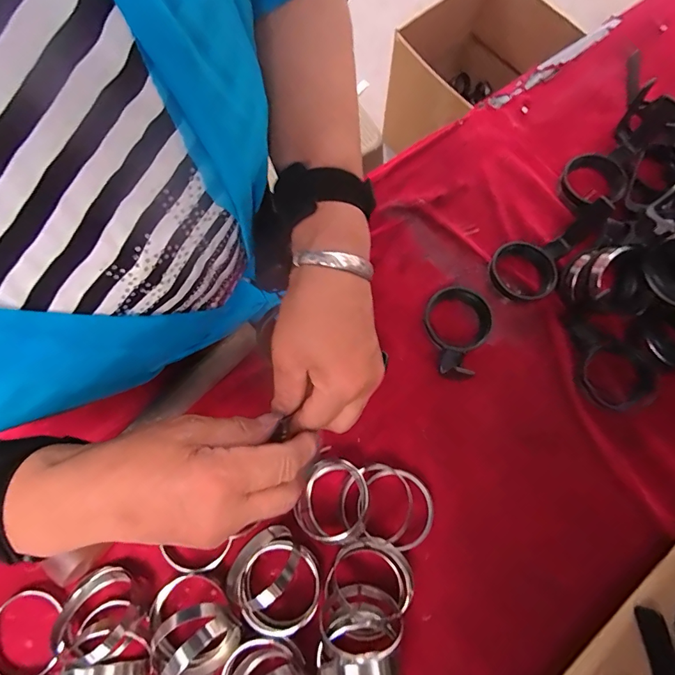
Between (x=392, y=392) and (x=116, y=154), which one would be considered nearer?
(x=116, y=154)

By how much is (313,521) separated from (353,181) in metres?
0.318

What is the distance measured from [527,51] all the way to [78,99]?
145.5 cm

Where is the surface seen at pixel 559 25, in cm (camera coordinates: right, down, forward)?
(58.4, -82.1, 111.9)

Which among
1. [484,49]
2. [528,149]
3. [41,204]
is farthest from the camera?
[484,49]

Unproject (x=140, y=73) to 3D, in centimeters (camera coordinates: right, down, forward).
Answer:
(-7.9, -10.6, 17.1)

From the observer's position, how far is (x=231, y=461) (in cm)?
22.9

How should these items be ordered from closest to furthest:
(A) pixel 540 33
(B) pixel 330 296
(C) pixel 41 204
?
1. (C) pixel 41 204
2. (B) pixel 330 296
3. (A) pixel 540 33

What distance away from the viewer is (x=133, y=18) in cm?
15.8

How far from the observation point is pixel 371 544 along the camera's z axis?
1.353 ft

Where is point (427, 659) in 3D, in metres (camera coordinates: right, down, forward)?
(0.080, 0.287, 0.379)

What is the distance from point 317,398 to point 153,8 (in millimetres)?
199

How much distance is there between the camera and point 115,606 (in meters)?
0.393

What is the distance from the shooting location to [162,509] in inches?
8.73

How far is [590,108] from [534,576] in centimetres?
58.6

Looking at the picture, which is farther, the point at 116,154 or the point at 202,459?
the point at 202,459

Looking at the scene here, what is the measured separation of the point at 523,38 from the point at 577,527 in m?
1.351

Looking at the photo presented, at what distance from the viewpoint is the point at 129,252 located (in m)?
0.210

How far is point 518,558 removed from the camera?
41.1cm

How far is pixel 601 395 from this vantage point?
0.440 metres

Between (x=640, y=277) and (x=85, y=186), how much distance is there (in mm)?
496

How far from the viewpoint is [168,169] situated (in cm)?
19.9

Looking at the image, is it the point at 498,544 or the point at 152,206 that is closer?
the point at 152,206
